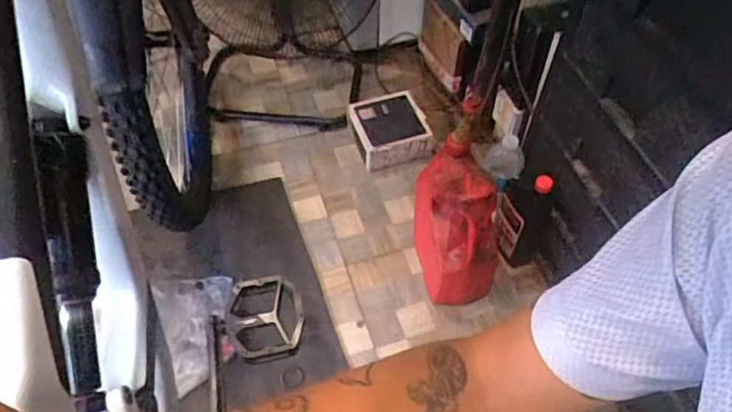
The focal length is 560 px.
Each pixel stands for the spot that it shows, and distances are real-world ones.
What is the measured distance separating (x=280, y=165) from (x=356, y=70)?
401 millimetres

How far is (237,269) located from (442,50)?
0.758 meters

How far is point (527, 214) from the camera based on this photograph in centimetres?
109.2

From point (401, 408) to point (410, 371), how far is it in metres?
0.027

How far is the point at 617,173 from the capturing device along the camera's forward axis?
34.85 inches

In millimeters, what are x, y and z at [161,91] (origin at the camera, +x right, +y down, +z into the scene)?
(-428, -239, 1172)

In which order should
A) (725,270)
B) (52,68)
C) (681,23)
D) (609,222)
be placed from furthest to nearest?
(609,222) → (681,23) → (52,68) → (725,270)

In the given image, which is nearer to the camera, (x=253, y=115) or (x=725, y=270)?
(x=725, y=270)

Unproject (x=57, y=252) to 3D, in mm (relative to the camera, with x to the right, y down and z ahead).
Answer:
(-260, 40, 472)

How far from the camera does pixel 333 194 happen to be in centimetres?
135.2

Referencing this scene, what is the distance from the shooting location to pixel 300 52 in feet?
4.747

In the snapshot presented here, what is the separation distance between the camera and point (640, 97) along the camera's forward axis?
792 millimetres

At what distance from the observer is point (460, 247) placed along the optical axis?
105.0cm

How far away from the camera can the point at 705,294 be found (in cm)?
27.6

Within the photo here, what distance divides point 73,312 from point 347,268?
79.3cm

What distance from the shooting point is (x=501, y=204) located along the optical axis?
1167 millimetres

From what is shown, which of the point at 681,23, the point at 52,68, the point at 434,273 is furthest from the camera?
the point at 434,273

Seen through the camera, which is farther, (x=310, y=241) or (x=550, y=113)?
(x=310, y=241)

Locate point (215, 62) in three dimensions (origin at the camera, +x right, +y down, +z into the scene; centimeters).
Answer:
(-39.8, -38.0, 148.0)

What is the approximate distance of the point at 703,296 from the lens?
277mm

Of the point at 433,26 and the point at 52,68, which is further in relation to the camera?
the point at 433,26

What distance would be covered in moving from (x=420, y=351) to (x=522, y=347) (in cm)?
6.7

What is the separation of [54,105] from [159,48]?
2.035ft
